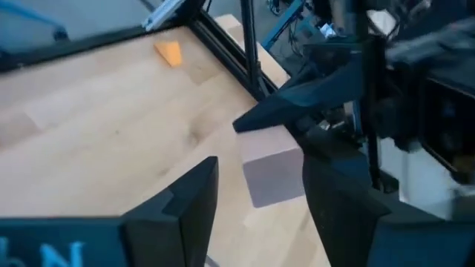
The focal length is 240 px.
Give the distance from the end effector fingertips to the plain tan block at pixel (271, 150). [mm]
22mm
